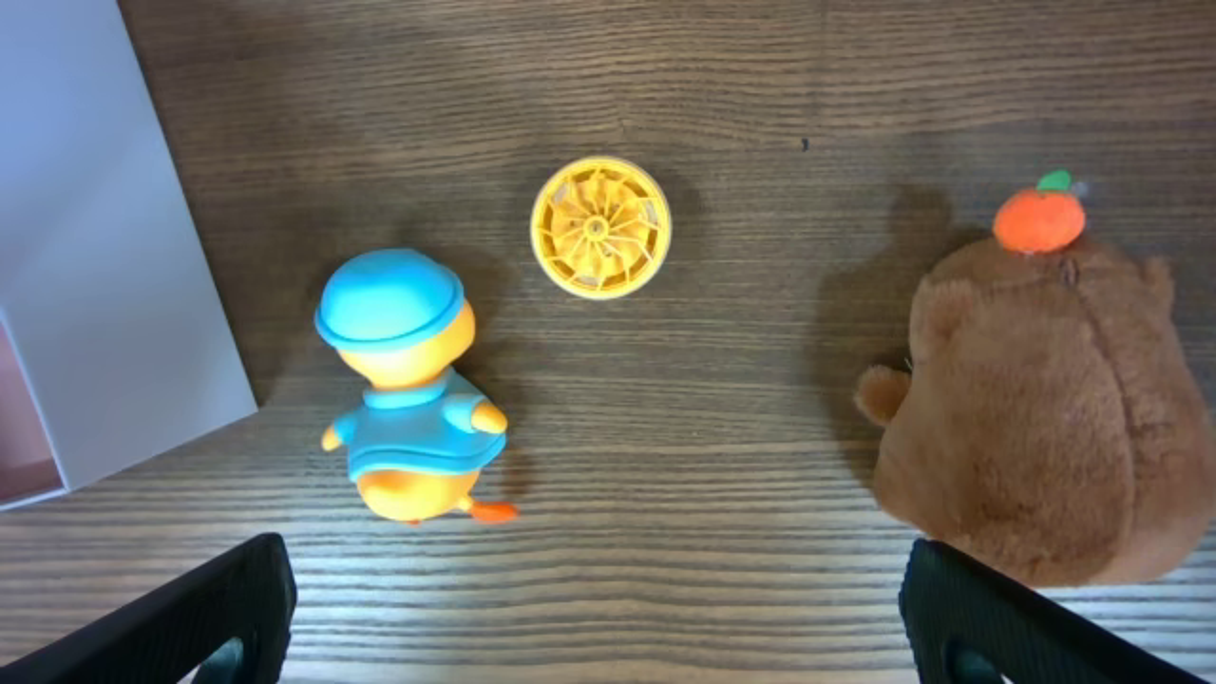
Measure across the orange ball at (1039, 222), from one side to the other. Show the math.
True span ~ 1.9 cm
Opposite edges: (1039, 190), (1039, 251)
Apparent span = 251 - 190 = 61 px
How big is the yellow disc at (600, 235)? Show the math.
True span ~ 5.1 cm
Opposite edges: (600, 158), (600, 299)
Apparent span = 299 - 158 = 141 px
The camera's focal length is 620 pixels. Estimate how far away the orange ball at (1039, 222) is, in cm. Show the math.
Depth = focal length * true span / apparent span = 620 * 1.9 / 61 = 19.3 cm
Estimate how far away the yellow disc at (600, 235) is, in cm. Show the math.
Depth = focal length * true span / apparent span = 620 * 5.1 / 141 = 22.4 cm
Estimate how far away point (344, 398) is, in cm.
27.0
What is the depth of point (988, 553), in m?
0.180
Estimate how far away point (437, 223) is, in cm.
25.4
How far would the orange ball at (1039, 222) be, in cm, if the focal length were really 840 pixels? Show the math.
Depth = focal length * true span / apparent span = 840 * 1.9 / 61 = 26.2 cm
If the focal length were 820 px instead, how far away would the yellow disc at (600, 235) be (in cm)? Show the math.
Depth = focal length * true span / apparent span = 820 * 5.1 / 141 = 29.7 cm
